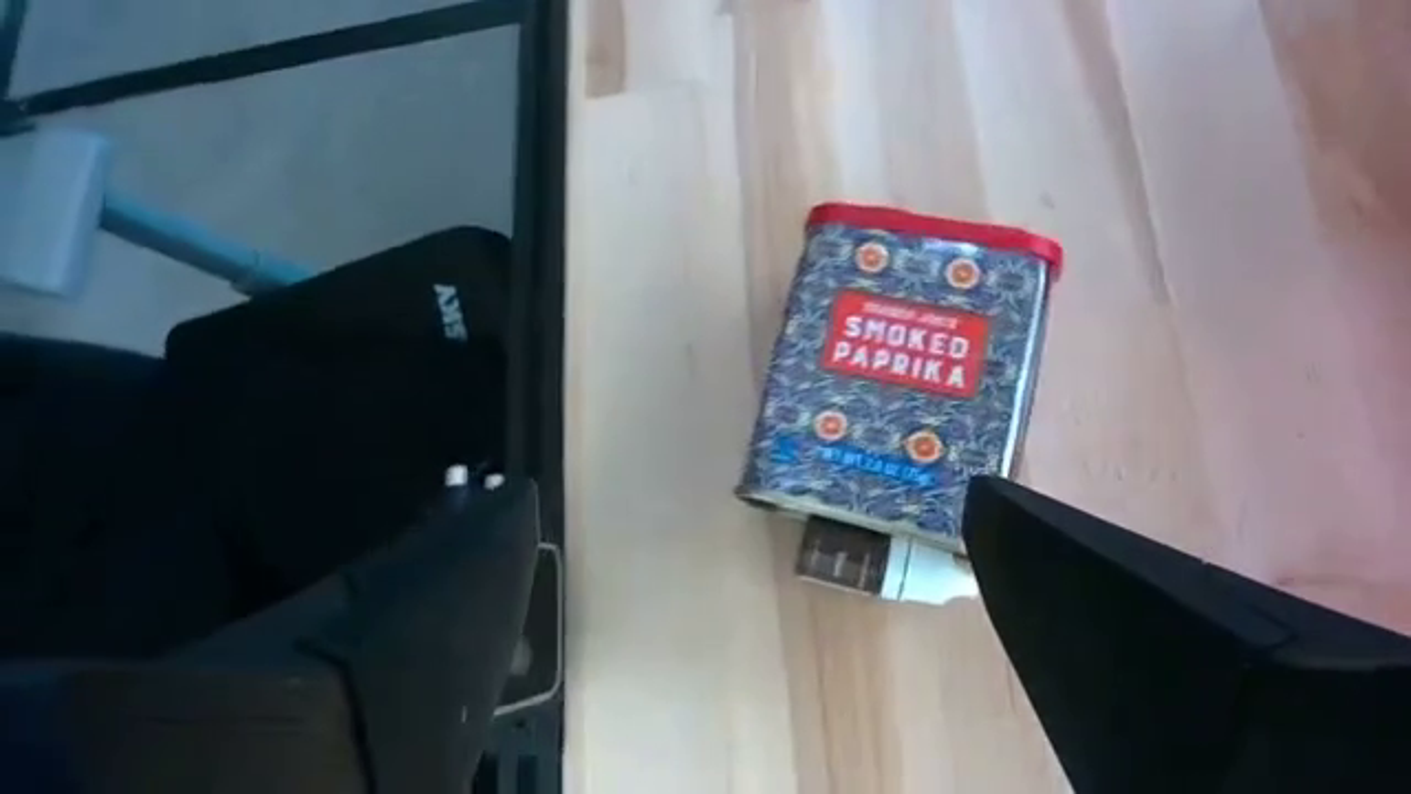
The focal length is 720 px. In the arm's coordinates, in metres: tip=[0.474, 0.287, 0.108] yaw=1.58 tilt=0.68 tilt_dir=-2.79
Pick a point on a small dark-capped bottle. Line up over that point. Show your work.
Small dark-capped bottle: pixel (876, 565)
Going straight down, the gripper lands at: (832, 551)
Gap right in the image ≈ 0.012 m
Gap up in the image ≈ -0.004 m
Image right, in the arm's axes = (cos(yaw), sin(yaw)) = (cos(1.58), sin(1.58)) = (-0.009, 1.000)
Image up, in the arm's axes = (-sin(yaw), cos(yaw)) = (-1.000, -0.009)
Move = gap right · image right + gap up · image up = 0.012 · (-0.009, 1.000) + (-0.004) · (-1.000, -0.009) = (0.004, 0.012) m
Target = tip + move = (0.474, 0.287) + (0.004, 0.012) = (0.478, 0.299) m
Length of the move = √(0.004² + 0.012²) = 0.013 m
Lined up before the move (within 0.02 m)? 0.013 < 0.02, so yes
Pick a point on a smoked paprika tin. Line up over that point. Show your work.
Smoked paprika tin: pixel (896, 378)
Going straight down, the gripper lands at: (832, 551)
Gap right in the image ≈ 0.020 m
Gap up in the image ≈ 0.039 m
Image right, in the arm's axes = (cos(yaw), sin(yaw)) = (cos(1.58), sin(1.58)) = (-0.009, 1.000)
Image up, in the arm's axes = (-sin(yaw), cos(yaw)) = (-1.000, -0.009)
Move = gap right · image right + gap up · image up = 0.020 · (-0.009, 1.000) + 0.039 · (-1.000, -0.009) = (-0.039, 0.020) m
Target = tip + move = (0.474, 0.287) + (-0.039, 0.020) = (0.435, 0.307) m
Length of the move = √((-0.039)² + 0.020²) = 0.044 m
Lined up before the move (within 0.02 m)? 0.044 ≥ 0.02, so no
